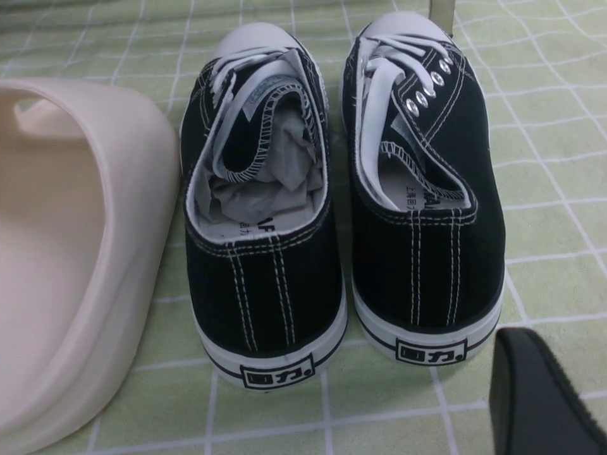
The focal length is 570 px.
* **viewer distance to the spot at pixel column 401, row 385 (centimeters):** 25
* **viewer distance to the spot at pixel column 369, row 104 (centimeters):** 25
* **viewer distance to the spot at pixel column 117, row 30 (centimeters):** 53
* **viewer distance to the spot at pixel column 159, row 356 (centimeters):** 28
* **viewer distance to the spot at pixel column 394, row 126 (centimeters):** 24
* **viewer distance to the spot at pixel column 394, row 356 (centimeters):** 25
